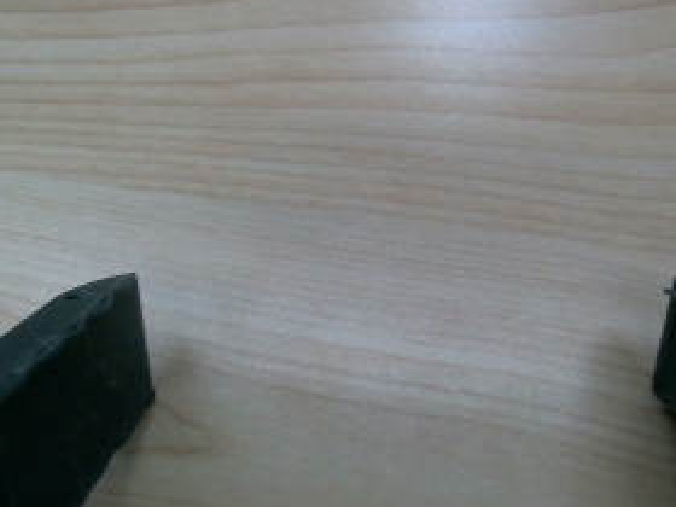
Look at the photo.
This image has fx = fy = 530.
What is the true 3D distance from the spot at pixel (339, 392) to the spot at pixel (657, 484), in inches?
Straight line: 2.2 in.
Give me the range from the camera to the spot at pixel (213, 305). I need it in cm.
I'd say 10.5 cm.
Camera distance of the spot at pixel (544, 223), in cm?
Close to 11.0 cm.
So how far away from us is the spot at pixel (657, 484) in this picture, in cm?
It's roughly 8.6 cm from the lens.
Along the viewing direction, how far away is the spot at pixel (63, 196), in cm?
11.8 cm or so.
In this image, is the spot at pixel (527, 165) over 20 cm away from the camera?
No
